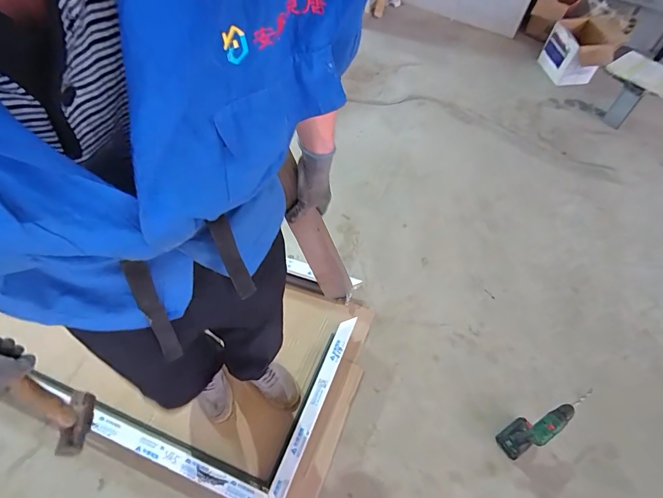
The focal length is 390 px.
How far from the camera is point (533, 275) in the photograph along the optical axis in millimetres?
1578

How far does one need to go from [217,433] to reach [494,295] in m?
1.10

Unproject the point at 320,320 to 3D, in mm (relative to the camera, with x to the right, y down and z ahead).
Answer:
(-41, 265, 1423)

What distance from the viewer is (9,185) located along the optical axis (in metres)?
0.22

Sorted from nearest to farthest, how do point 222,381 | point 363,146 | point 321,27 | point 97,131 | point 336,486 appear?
point 97,131
point 321,27
point 336,486
point 222,381
point 363,146

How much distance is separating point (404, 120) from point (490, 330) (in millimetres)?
1259

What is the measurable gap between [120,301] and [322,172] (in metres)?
0.37

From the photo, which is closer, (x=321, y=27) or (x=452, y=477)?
(x=321, y=27)

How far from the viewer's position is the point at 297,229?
2.539 ft

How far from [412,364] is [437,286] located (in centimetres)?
35.1

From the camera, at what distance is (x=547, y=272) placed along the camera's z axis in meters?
1.60

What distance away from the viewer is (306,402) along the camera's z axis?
117.5 centimetres

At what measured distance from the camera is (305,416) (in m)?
1.15

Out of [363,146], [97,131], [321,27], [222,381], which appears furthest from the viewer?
[363,146]

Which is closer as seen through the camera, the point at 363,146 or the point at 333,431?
the point at 333,431

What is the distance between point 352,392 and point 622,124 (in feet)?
7.28

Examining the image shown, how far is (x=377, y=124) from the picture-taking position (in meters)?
2.09

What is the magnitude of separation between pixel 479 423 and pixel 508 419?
0.301ft

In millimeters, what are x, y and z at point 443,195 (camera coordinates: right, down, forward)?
(545, -256, 1853)

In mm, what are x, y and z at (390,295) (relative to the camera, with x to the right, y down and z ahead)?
(232, 182, 1500)

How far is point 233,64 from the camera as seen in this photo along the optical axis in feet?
0.84

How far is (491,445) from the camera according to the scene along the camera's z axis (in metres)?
1.20

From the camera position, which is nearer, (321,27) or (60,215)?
(60,215)
